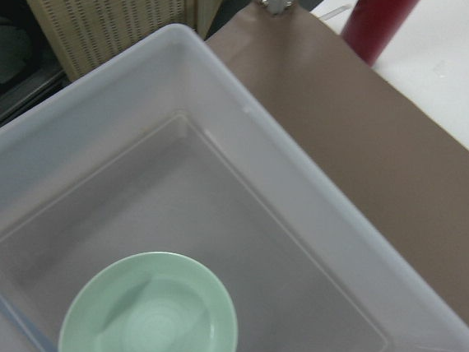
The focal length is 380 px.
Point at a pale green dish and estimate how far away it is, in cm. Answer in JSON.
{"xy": [147, 326], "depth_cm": 31.0}
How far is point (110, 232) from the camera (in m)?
0.328
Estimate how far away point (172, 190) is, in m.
0.346
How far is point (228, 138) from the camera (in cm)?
34.4
